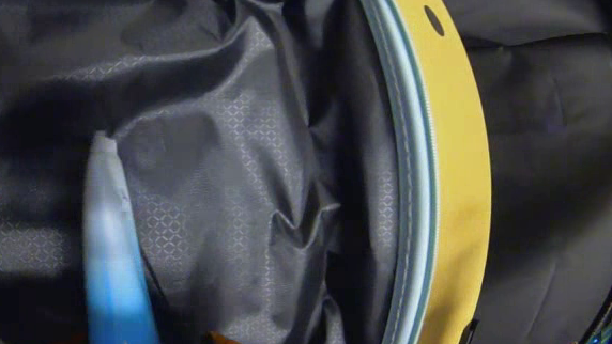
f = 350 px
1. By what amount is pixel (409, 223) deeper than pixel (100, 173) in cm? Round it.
By about 6 centimeters.
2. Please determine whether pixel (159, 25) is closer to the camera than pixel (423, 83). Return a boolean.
true
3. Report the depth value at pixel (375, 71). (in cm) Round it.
The camera is 16 centimeters from pixel (375, 71).
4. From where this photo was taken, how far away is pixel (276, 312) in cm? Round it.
Pixel (276, 312) sits about 17 centimeters away.
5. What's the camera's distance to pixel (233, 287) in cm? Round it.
About 16 centimeters from the camera.
